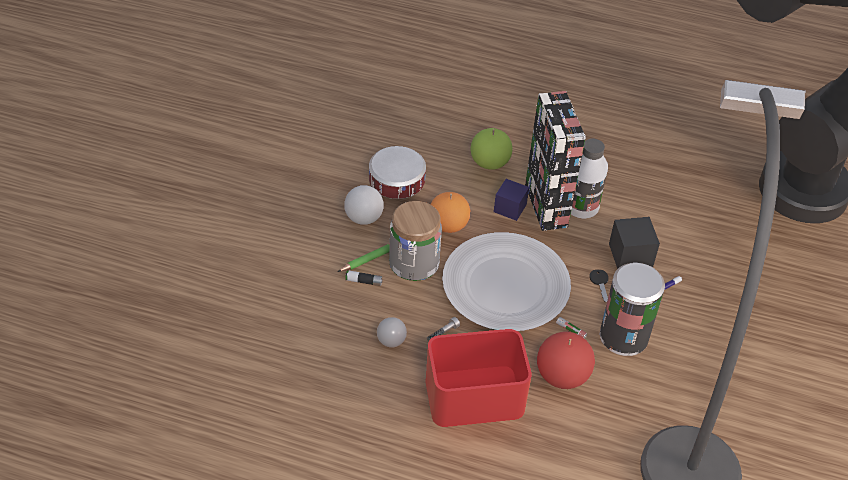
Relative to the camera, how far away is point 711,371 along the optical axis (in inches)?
60.47

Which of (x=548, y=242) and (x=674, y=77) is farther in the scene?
(x=674, y=77)

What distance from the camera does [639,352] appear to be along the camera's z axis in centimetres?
154.4

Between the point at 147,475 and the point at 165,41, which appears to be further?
the point at 165,41

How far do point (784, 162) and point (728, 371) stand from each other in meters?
0.582

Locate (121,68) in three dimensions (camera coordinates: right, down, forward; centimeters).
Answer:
(-49.5, -28.1, 189.7)

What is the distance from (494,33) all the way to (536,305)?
602mm

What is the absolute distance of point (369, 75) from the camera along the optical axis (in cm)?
191.0

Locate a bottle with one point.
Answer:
[590, 180]

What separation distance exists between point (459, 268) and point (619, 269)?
0.243m

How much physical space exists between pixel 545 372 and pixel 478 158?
0.401 m

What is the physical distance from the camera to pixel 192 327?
1552 mm

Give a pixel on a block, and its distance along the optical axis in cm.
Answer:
(511,199), 168.1 cm

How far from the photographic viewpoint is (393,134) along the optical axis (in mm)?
1817

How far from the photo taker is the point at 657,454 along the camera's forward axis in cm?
142.7

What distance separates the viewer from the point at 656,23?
6.667ft

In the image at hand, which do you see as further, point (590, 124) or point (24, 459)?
point (590, 124)

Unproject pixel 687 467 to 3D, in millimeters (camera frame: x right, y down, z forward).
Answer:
(322, 278, 1416)

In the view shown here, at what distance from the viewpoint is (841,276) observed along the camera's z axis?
1.656 metres
